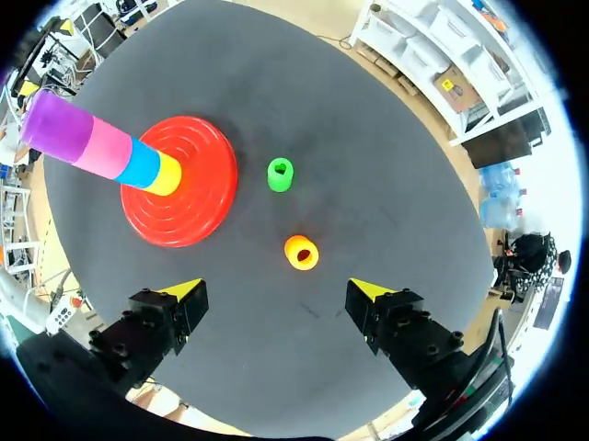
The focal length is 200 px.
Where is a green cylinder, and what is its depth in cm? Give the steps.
Location: (278, 174)
Opposite edges: (267, 175), (293, 175)
Apparent size = 293 − 267 = 26 px
Physical size ≈ 2.4 cm
Depth = focal length × physical size ÷ apparent size = 200 × 2.4 ÷ 26 = 18.5 cm
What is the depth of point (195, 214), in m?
0.205
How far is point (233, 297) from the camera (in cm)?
22.5
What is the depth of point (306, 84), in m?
0.235
